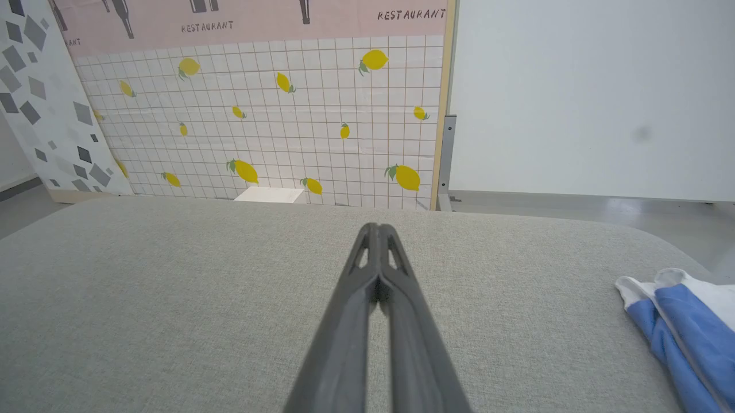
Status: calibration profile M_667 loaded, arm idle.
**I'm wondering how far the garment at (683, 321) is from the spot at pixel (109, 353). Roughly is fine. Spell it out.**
four hundred eighty-eight millimetres

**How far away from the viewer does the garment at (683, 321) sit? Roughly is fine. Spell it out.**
two hundred eighteen millimetres

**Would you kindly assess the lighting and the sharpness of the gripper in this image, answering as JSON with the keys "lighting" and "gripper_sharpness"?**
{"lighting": "even and fairly soft", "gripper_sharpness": "somewhat blurry towards the bottom edge"}

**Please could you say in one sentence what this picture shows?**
The picture shows a gripper over a mostly empty grey-beige surface, with blue and white fabric on the right and a lemon-patterned panel behind.

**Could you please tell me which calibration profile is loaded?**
The loaded calibration profile is M_667.

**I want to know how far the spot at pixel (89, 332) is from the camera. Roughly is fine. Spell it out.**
two hundred fifty-eight millimetres

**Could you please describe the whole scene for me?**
A closed gripper points out over a broad, grey-beige surface with a blue and white piece of fabric at the right edge. Behind it stands a panel with a grid pattern, yellow lemons and a pink band reading "RESTAURANT", with a plain white wall or panel to the right. A panel with grey diamond shapes is on the far left.

